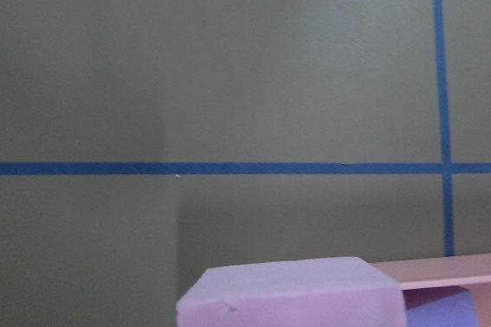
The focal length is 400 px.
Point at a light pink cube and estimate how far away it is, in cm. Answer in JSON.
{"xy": [324, 303], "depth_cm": 13.1}
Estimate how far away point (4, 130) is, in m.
0.31
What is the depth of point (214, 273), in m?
0.16
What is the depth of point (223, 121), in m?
0.34
